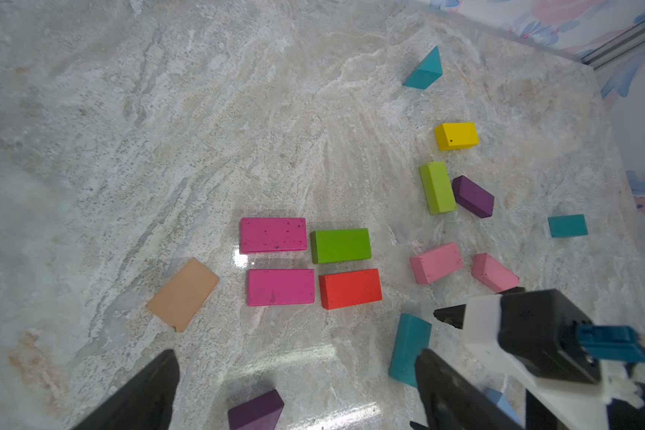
The tan block located at x=182, y=294 — how wide is it in reality? Use a full sentence. -> To grasp the tan block located at x=182, y=294, the gripper must open about 30 mm.
What is the distance between the purple brick located at x=473, y=196 and the purple prism located at x=255, y=412, measured point to point? Use a full sentence. -> In the real scene, the purple brick located at x=473, y=196 and the purple prism located at x=255, y=412 are separated by 334 mm, point to point.
What's the length of the vector from the tan block located at x=182, y=294 to the red brick located at x=350, y=288? Use a full sentence. -> Between the tan block located at x=182, y=294 and the red brick located at x=350, y=288, the distance is 147 mm.
Measure longest side of the lime brick located at x=437, y=187. Use a full sentence. -> Measured along its longest side, the lime brick located at x=437, y=187 is about 60 mm.
wondering how long the tan block located at x=182, y=294 is
Use a full sentence. -> The longest side of the tan block located at x=182, y=294 is approximately 53 mm.
